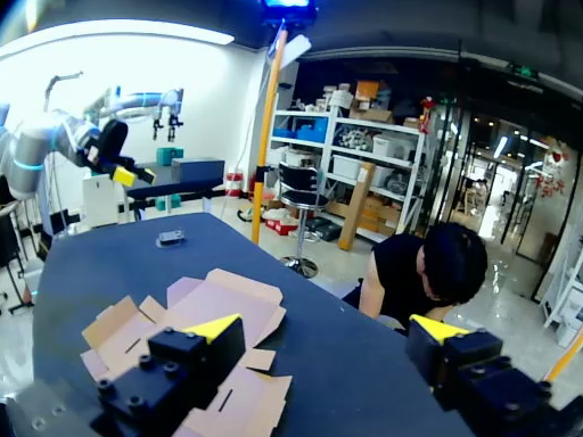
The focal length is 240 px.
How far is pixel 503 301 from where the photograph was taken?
1732 millimetres

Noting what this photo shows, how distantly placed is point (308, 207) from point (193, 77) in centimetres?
267.5

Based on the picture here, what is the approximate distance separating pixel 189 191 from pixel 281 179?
68.6cm

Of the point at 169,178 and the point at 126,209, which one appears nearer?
the point at 169,178

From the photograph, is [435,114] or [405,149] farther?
[405,149]

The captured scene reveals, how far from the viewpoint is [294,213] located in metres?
2.98

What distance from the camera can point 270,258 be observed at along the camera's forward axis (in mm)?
675

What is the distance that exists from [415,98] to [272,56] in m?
1.77

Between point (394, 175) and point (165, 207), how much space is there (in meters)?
2.70

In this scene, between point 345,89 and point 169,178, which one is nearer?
point 169,178

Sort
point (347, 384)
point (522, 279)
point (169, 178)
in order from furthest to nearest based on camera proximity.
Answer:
1. point (522, 279)
2. point (169, 178)
3. point (347, 384)

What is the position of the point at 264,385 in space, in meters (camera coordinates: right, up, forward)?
(-0.049, -0.247, 0.293)

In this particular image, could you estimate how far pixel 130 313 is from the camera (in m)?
0.36

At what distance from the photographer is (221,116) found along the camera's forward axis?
129.57 inches

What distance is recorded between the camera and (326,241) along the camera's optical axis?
2.70 meters

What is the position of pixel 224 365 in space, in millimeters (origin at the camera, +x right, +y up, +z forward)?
(-35, -70, 96)

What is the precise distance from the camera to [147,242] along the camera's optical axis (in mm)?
650

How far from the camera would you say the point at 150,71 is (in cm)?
229.6

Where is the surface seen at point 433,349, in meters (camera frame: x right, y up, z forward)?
(0.059, -0.057, 0.077)

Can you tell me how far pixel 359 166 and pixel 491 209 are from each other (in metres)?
2.68

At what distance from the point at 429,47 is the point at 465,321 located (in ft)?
10.21

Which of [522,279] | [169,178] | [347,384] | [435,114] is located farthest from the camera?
[522,279]

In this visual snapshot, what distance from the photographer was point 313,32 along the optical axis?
8.444ft
